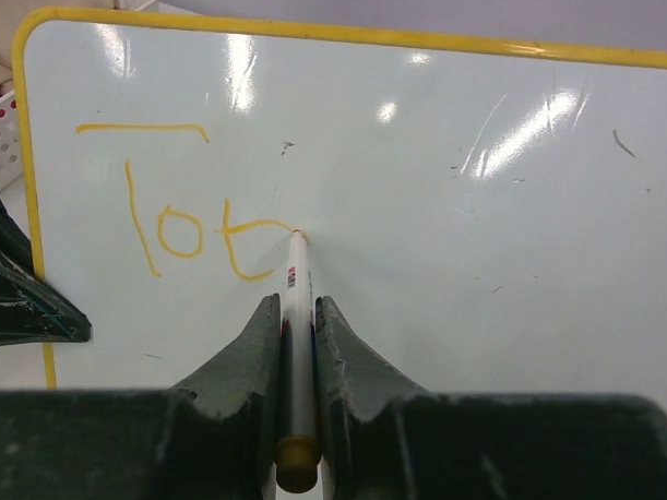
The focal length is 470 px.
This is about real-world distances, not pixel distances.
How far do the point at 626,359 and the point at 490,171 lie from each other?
0.102 m

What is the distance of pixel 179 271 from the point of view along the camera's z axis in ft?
0.747

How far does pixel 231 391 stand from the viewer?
7.5cm

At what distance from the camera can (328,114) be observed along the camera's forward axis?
0.615ft

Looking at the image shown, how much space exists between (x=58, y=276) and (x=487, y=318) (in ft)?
0.727

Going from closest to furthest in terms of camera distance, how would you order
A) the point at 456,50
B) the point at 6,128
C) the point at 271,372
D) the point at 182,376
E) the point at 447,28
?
1. the point at 271,372
2. the point at 456,50
3. the point at 182,376
4. the point at 6,128
5. the point at 447,28

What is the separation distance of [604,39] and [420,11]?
182 millimetres

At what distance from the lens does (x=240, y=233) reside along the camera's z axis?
0.699 ft

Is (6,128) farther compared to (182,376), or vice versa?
(6,128)

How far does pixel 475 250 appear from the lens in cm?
20.2

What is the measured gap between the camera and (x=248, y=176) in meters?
0.203

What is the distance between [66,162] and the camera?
0.737 feet

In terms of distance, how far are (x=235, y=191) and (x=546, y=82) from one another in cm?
13.2

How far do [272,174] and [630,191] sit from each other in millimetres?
143

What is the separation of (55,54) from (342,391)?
8.52 inches

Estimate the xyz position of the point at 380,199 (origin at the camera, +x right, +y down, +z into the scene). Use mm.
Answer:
(19, -21, 196)

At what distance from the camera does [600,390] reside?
216mm

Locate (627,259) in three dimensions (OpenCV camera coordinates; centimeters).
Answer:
(11.9, 0.4, 19.8)

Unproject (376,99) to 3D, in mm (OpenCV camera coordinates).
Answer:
(16, -58, 183)

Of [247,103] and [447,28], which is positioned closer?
[247,103]

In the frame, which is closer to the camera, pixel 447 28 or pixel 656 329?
pixel 656 329

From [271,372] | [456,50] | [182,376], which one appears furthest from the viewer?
[182,376]

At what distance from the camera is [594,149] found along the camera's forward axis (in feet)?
0.618
